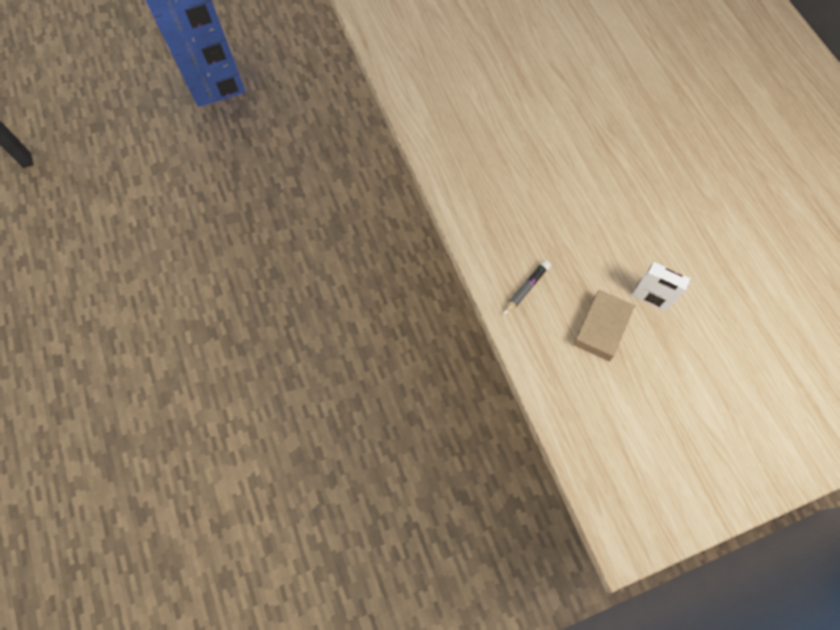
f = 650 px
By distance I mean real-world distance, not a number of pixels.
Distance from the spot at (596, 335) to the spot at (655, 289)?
12.0 centimetres
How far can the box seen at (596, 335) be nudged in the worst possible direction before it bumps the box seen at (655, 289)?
2.8 centimetres
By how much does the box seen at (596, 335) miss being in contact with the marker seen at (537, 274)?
8.8 centimetres
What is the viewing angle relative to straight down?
21 degrees
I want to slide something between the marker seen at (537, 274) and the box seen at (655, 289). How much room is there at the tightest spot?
14.2 centimetres
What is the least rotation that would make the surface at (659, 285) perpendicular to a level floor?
1 degree
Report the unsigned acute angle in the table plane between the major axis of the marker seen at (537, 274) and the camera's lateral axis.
50 degrees
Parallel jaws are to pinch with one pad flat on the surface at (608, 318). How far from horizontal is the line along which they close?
90 degrees
